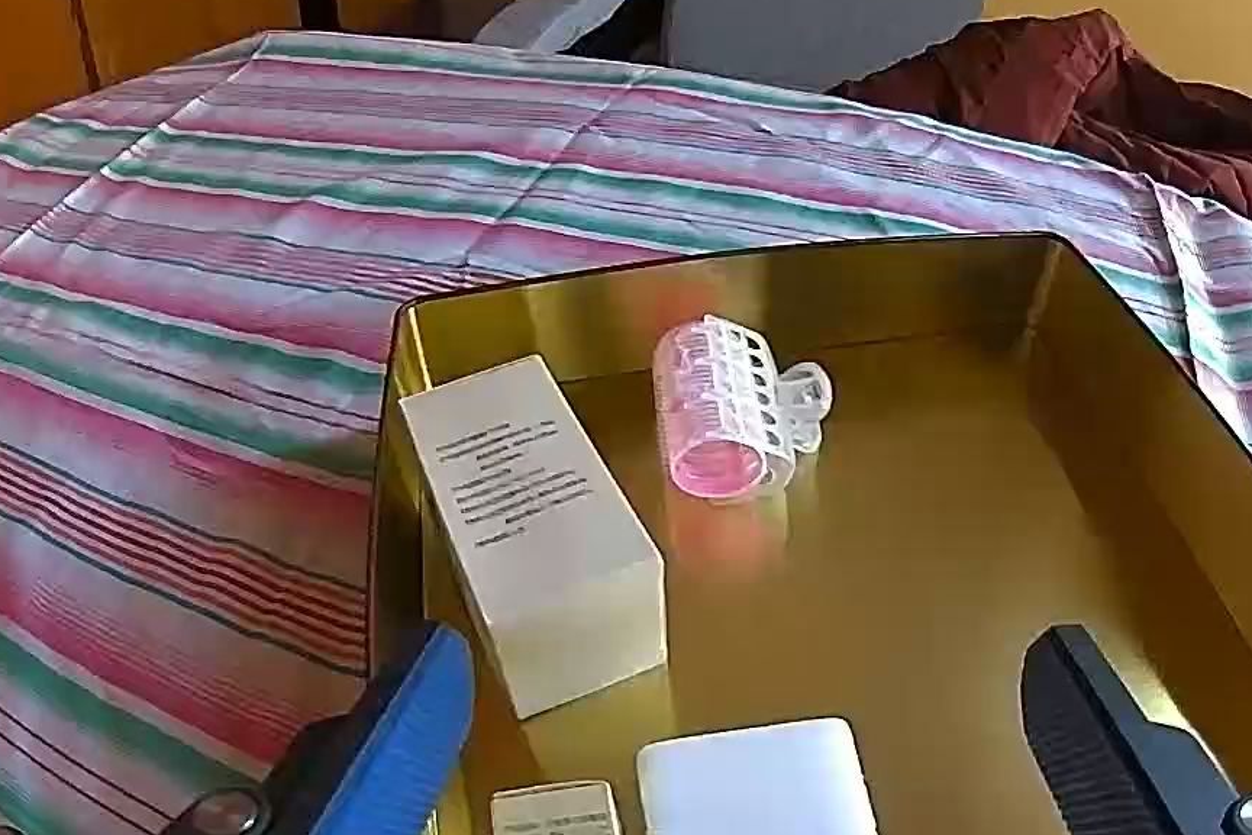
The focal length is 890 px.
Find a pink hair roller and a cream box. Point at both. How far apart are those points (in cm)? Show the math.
Pink hair roller: at (736, 406), depth ≈ 31.1 cm
Cream box: at (533, 531), depth ≈ 23.6 cm
Offset across the image ≈ 6.4 cm
Depth offset = 31.1 - 23.6 = 7.5 cm
Total distance = √(offset across the image² + depth offset²) = √(6.4² + 7.5²) = 9.9 cm
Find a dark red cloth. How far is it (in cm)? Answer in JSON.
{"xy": [1229, 116], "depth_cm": 61.2}
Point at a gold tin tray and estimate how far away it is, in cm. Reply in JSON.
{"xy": [1215, 451], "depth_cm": 28.6}
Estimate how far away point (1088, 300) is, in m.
0.349
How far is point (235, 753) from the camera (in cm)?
22.6
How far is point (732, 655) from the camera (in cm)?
27.1
